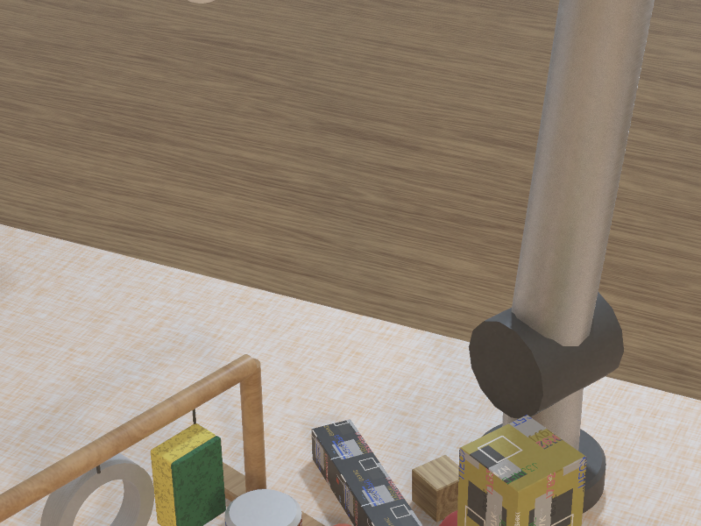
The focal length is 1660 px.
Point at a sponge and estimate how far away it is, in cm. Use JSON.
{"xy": [188, 478], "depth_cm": 146.9}
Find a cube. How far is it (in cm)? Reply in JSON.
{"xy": [436, 487], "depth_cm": 157.1}
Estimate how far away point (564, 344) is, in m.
1.506
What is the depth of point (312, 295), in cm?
329.2
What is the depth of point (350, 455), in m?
1.616
